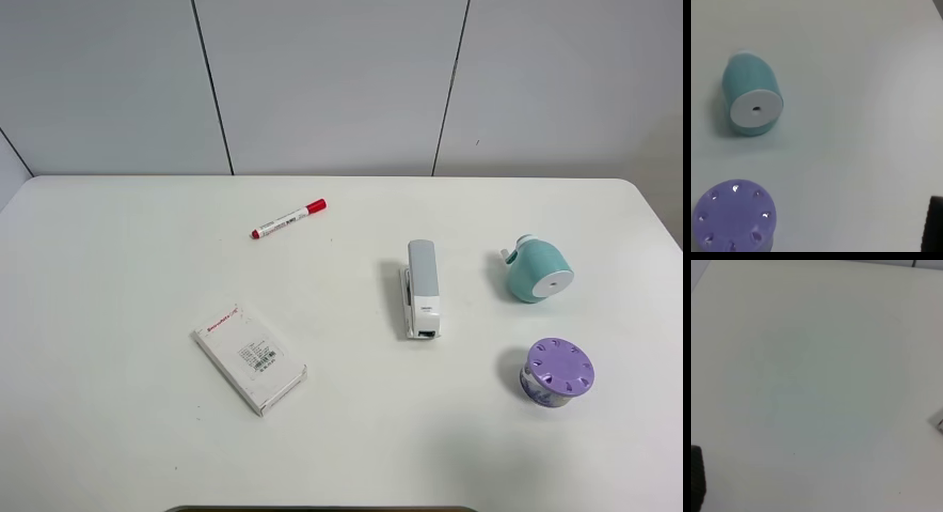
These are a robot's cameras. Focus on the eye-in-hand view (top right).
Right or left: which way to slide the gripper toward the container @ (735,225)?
The answer is left.
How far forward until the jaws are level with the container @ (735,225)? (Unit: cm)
Looks like 19.4 cm.
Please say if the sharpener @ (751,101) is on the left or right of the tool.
Left, that's it.
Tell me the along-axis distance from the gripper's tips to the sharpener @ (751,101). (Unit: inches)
Roughly 11.8 in.
